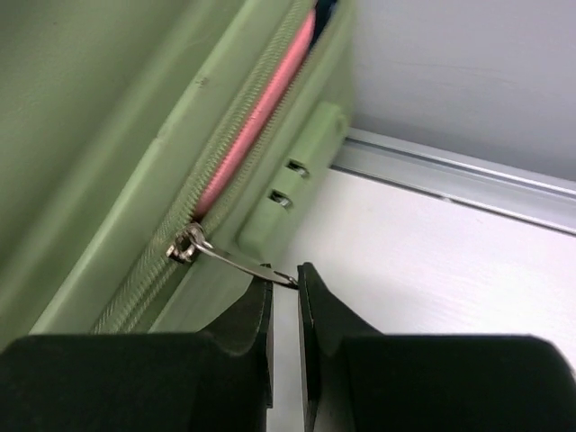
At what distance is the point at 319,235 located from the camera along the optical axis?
0.254m

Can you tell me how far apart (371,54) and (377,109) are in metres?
0.051

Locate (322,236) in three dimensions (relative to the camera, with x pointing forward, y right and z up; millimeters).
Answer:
(254, 20, -11)

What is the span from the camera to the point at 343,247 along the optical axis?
24.7 cm

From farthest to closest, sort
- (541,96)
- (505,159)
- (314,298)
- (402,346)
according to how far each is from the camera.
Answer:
1. (505,159)
2. (541,96)
3. (314,298)
4. (402,346)

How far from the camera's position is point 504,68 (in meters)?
0.212

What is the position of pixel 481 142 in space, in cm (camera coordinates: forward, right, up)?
(26.8, 14.2, 5.9)

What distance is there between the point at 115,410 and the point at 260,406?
0.174ft

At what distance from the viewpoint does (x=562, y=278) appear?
214mm

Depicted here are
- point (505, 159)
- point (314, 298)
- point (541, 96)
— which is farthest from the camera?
point (505, 159)

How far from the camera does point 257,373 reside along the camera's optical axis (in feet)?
0.234

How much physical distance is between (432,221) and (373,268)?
0.174 ft

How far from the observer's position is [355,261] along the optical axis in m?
0.242

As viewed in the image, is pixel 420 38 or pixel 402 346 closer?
pixel 402 346

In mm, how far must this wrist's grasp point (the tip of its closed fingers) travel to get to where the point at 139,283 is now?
57

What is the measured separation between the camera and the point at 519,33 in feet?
0.630

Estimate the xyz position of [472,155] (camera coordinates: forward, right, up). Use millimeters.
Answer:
(281, 142, 52)

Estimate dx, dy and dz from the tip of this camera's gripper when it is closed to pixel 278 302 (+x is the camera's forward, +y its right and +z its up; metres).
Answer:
(0.091, -0.008, -0.034)

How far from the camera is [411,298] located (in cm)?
22.5

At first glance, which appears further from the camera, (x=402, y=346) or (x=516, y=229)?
(x=516, y=229)

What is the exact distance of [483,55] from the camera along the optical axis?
0.211m

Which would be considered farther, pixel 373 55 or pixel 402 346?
pixel 373 55

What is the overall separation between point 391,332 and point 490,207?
111 mm

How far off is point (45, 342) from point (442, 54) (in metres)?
0.252

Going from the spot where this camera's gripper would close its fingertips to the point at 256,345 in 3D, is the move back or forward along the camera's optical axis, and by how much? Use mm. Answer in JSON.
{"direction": "back", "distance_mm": 77}

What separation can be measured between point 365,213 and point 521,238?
10.1cm

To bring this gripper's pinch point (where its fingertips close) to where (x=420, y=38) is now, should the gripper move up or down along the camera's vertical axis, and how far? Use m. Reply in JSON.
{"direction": "up", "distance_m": 0.136}
